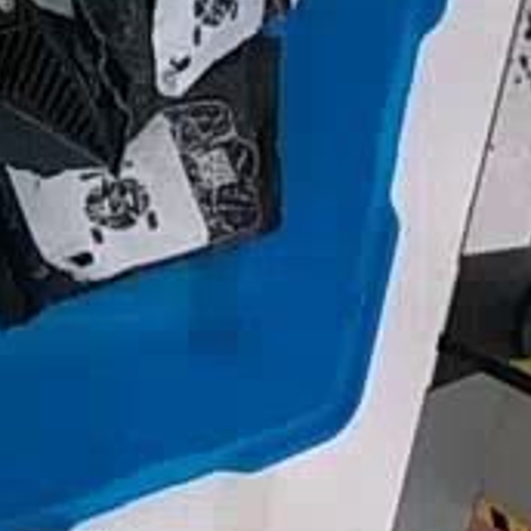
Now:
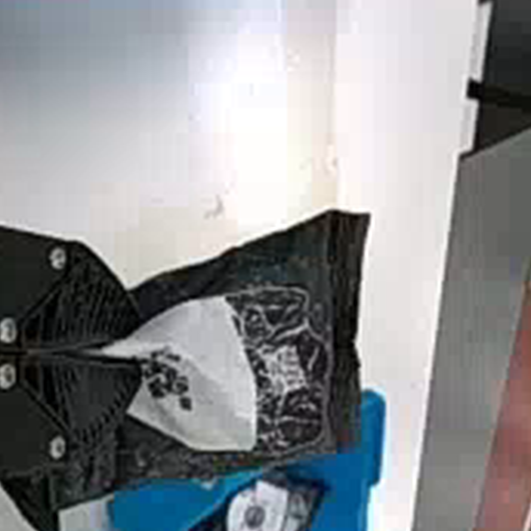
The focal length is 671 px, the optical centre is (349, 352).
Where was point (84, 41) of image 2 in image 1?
hidden
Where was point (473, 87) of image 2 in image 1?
[435, 338]
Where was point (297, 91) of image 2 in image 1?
[232, 504]
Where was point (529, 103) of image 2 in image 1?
[485, 362]
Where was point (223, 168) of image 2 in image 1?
out of view
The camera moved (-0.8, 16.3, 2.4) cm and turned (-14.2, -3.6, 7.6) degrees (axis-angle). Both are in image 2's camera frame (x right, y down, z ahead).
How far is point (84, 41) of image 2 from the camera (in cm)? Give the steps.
In image 1: hidden, so can't triangulate
Depth ≈ 31.4 cm
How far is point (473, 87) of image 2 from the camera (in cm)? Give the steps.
In image 1: (435, 338)
Lens distortion: small
With the camera's turn undone = (435, 338) rotated by (14.2, 3.6, -7.6) degrees = (468, 152)
Shift in y = 152 - 87 = 65 px
Pixels from centre = 152 - 352 = -200 px
Depth = (focal length * move down - pixels from centre * move ahead) / shift = (671 * 16.3 - (-200) * 2.4) / 65 = (10937.3 - (-480)) / 65 = 11417.3 / 65 = 175.7 cm
